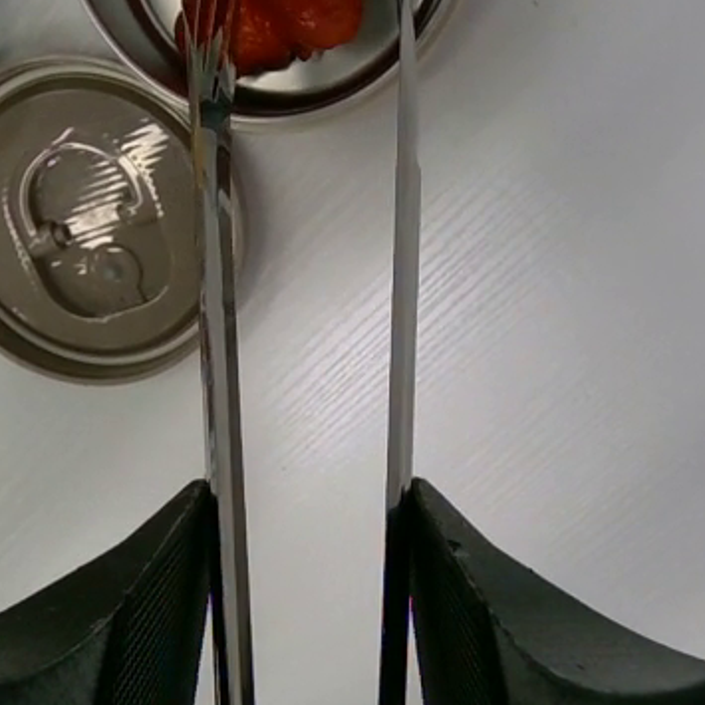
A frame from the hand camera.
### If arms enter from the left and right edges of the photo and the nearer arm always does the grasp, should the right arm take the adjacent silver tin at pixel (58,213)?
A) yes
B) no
B) no

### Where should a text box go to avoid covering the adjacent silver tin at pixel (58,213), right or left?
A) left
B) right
B) right

